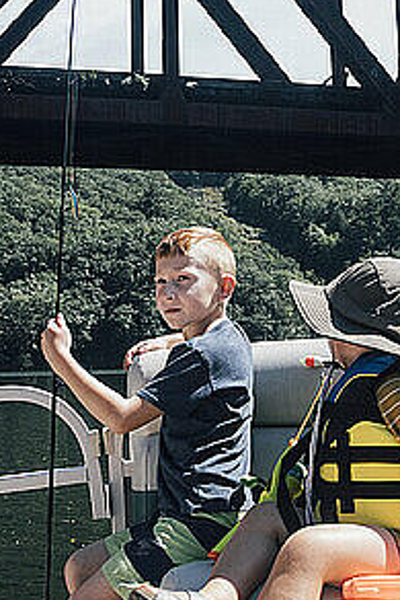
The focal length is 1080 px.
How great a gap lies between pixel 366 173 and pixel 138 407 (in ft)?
45.9

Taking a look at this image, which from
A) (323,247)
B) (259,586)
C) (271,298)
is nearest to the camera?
(259,586)

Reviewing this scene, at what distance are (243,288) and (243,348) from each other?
130 ft

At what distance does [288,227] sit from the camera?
51.6m

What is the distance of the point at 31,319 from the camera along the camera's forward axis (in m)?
40.1

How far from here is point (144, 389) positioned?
2249 mm

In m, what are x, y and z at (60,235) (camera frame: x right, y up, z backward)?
(-0.35, 0.16, -2.73)

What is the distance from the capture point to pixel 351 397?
1.97 m

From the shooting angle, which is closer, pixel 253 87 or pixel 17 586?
pixel 17 586

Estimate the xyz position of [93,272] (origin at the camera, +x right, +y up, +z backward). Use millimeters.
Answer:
(-3787, 987, -38340)

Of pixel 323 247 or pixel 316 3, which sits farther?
pixel 323 247

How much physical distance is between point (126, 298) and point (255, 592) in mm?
35330

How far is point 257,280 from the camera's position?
43075mm

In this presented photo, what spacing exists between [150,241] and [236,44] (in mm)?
32540

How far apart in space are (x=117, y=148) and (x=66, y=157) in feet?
37.4

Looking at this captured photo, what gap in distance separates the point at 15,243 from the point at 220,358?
4268 centimetres

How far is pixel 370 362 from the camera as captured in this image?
1982 mm

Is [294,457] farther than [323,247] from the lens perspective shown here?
No

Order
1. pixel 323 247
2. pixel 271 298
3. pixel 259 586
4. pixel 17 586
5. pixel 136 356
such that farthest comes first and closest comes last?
1. pixel 323 247
2. pixel 271 298
3. pixel 17 586
4. pixel 136 356
5. pixel 259 586

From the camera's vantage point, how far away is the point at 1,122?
13.1 metres

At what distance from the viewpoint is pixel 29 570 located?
8724 mm

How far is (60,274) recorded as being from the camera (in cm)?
271

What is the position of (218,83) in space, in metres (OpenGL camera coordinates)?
(0.22, 2.63, -13.09)
